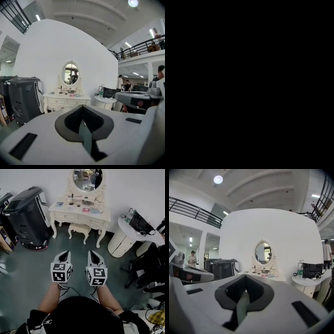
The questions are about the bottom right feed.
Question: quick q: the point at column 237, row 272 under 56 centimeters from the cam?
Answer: No

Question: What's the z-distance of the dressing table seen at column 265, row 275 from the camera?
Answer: The camera is 91.3 centimeters from the dressing table seen at column 265, row 275.

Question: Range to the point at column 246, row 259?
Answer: It's about 146.7 centimeters away.

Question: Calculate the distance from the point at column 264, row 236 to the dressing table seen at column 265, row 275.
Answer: Around 94.6 centimeters, point to point.

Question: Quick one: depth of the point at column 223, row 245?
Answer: I'd estimate 212.5 centimeters.

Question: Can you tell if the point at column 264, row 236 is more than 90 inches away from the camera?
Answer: No

